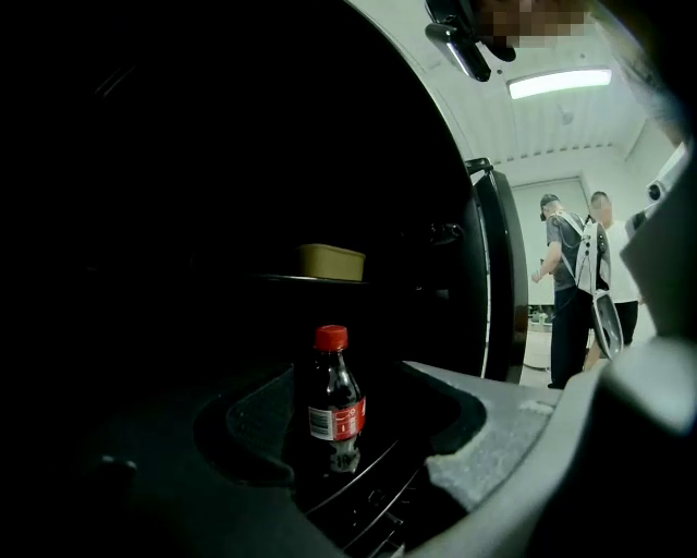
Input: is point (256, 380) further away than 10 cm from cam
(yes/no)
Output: no
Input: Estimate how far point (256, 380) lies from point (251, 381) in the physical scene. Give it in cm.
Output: 0.3 cm
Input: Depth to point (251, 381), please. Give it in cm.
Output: 6.1 cm
